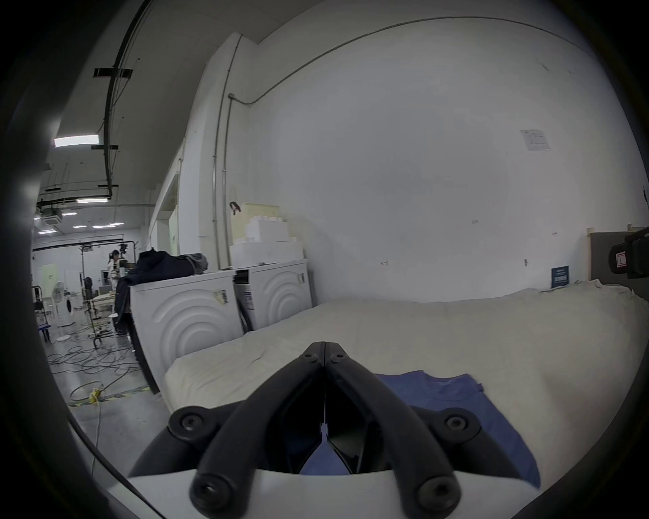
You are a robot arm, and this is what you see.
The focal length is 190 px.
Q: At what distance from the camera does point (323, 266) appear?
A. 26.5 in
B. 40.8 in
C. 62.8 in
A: C
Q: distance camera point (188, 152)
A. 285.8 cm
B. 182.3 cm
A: B
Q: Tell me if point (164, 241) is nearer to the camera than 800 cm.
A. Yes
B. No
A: A
